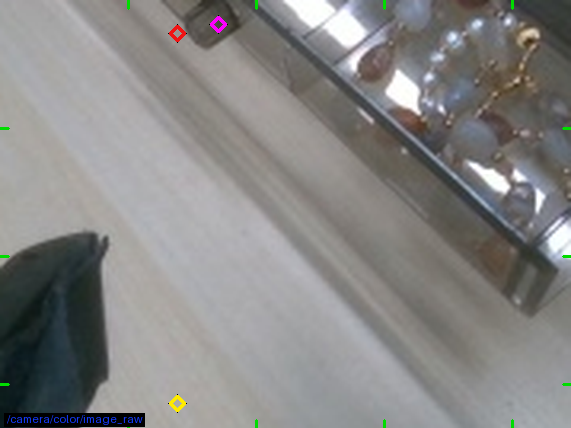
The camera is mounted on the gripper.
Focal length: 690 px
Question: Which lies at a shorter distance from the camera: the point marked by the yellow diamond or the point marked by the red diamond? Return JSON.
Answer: {"value": "point marked by the yellow diamond"}

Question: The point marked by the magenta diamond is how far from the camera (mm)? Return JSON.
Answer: {"value_mm": 170}

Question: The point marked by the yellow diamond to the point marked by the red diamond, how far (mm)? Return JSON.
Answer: {"value_mm": 119}

